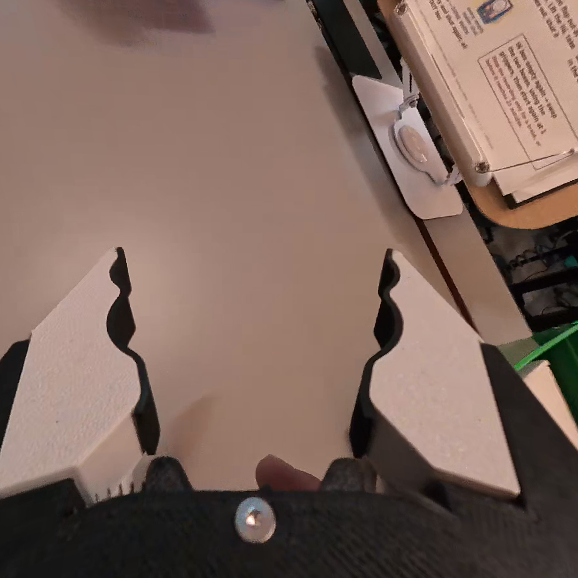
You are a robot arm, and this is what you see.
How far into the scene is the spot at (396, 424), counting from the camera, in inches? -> Roughly 3 in
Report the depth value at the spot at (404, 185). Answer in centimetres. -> Roughly 48 cm
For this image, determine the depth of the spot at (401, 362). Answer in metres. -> Roughly 0.08 m
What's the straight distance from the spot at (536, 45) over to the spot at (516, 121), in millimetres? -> Roughly 70 mm
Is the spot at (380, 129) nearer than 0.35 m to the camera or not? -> No
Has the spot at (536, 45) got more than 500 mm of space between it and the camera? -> No
